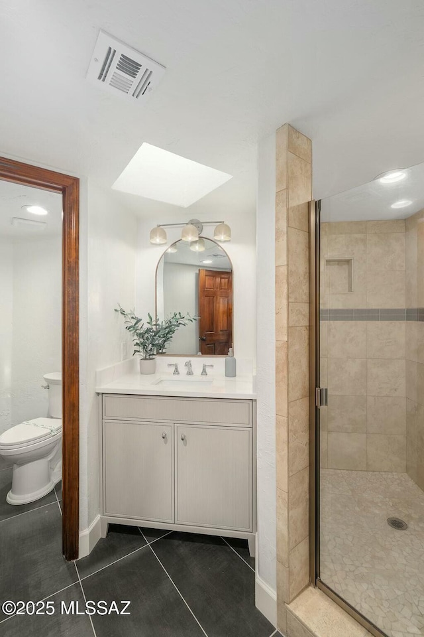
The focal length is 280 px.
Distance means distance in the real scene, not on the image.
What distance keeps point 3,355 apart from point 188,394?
3.52 ft

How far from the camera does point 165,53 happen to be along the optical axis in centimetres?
94

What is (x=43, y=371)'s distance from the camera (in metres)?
1.74

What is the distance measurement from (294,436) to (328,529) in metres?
0.48

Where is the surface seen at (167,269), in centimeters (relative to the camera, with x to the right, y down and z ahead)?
(-40, -44, 252)

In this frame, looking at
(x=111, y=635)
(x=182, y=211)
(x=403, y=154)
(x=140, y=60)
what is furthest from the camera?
(x=182, y=211)

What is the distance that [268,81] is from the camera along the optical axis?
106cm

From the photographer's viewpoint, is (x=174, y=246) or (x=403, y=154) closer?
(x=403, y=154)

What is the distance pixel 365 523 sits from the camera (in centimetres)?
126

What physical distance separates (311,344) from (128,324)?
5.17 feet

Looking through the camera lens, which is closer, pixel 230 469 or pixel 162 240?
pixel 230 469

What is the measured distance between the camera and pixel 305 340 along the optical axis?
134cm

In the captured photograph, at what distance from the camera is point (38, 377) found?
5.64ft

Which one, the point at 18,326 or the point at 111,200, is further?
the point at 111,200

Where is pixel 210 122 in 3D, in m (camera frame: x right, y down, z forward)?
(-0.01, -0.88, 1.28)

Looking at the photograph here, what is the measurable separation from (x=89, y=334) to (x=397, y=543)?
185 cm

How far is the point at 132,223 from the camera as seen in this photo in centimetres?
247

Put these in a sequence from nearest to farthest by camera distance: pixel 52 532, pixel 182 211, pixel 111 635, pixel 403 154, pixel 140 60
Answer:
pixel 140 60 → pixel 111 635 → pixel 403 154 → pixel 52 532 → pixel 182 211

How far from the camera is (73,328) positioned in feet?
5.64

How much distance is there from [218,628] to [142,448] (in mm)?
916

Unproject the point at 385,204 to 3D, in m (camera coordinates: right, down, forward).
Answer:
(0.71, -0.47, 1.16)

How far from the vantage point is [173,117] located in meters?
1.25

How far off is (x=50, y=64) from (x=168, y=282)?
164cm
